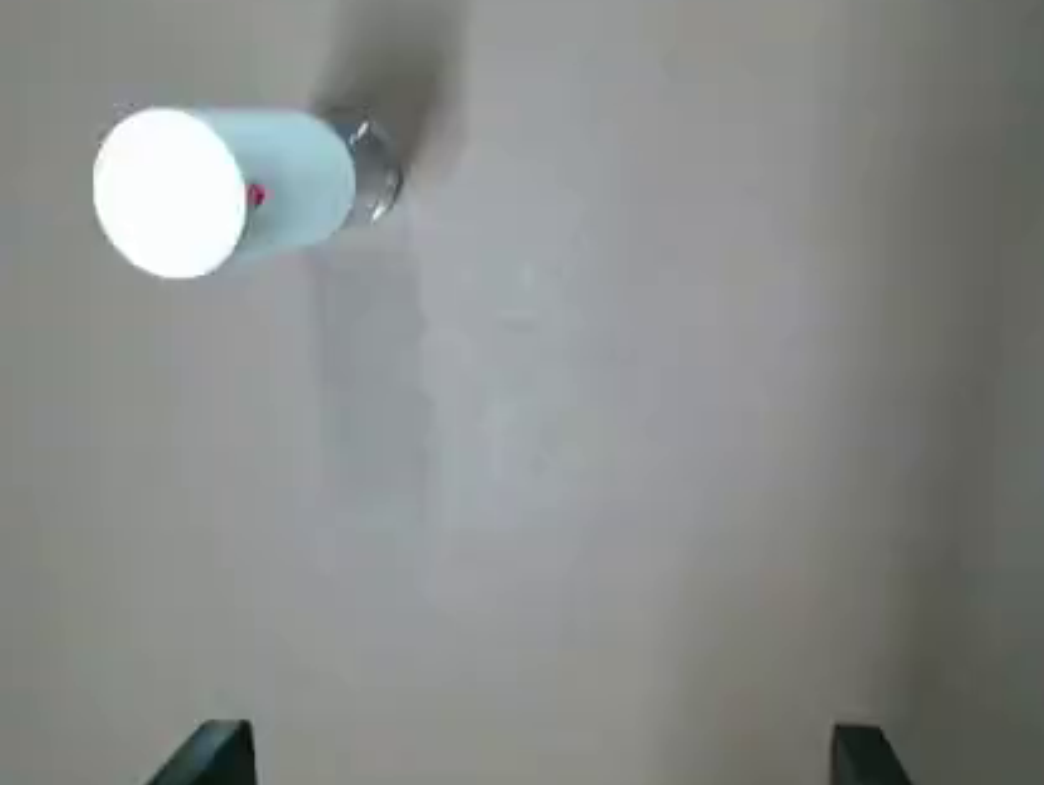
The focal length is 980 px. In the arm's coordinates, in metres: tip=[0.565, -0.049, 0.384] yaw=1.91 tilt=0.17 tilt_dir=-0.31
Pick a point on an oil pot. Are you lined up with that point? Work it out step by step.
Oil pot: at (220, 190)
Going straight down, the gripper lands at: (671, 330)
Error right in the image ≈ -0.153 m
Error up in the image ≈ 0.080 m
Image right, in the arm's axes = (cos(yaw), sin(yaw)) = (cos(1.91), sin(1.91)) = (-0.333, 0.943)
Image up, in the arm's axes = (-sin(yaw), cos(yaw)) = (-0.943, -0.333)
Move = error right × image right + error up × image up = -0.153 × (-0.333, 0.943) + 0.080 × (-0.943, -0.333) = (-0.024, -0.171) m
Target = tip + move = (0.565, -0.049) + (-0.024, -0.171) = (0.541, -0.220) m
Length of the move = √((-0.024)² + (-0.171)²) = 0.173 m
Lined up (within 0.02 m)? 0.173 ≥ 0.02, so no
